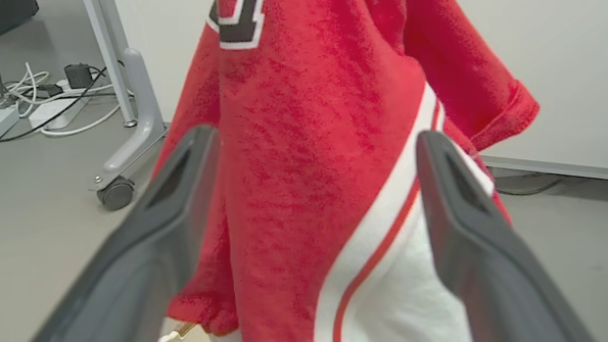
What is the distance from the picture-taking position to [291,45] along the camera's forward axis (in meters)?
0.144

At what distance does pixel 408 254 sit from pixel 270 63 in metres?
0.075

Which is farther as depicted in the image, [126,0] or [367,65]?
[126,0]

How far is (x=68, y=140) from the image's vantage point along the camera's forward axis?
118.0cm

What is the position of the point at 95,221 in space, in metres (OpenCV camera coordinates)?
(-0.381, 0.089, 0.931)

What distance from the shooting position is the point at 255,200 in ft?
0.533

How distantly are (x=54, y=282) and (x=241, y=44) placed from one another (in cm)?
80.0

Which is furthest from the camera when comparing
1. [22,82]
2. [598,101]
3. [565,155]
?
[22,82]

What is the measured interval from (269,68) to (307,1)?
23mm

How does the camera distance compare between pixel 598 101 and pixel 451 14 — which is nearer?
pixel 451 14

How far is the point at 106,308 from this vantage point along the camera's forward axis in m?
0.069

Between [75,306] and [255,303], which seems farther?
[255,303]

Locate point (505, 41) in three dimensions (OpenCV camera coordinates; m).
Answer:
(0.285, -0.184, 0.680)

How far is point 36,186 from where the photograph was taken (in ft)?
3.425

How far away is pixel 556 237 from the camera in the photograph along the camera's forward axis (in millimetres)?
761

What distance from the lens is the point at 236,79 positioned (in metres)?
0.150

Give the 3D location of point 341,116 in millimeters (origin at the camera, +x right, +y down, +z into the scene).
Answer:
(11, -17, 152)

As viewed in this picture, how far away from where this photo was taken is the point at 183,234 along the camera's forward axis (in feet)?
0.278

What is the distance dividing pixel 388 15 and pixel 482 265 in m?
0.106

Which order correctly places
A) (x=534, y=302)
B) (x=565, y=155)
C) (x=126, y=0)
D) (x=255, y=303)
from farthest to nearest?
(x=126, y=0) > (x=565, y=155) > (x=255, y=303) > (x=534, y=302)

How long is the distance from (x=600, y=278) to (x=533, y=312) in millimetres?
744

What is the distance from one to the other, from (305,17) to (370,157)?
0.047 m

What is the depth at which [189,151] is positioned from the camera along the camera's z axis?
99mm
